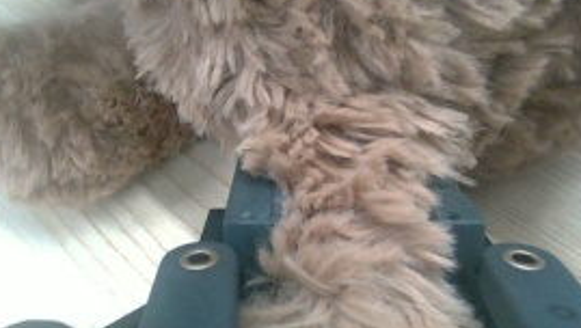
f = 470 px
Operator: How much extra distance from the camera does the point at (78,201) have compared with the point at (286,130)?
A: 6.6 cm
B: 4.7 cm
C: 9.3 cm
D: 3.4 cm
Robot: A: 6.6 cm
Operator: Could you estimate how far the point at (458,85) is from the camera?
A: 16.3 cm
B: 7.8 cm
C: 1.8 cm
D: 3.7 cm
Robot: B: 7.8 cm
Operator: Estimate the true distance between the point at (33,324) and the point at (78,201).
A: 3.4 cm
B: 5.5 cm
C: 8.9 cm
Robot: C: 8.9 cm
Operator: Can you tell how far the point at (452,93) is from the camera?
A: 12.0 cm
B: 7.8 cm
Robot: B: 7.8 cm
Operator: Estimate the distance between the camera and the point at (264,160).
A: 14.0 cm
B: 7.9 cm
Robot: B: 7.9 cm
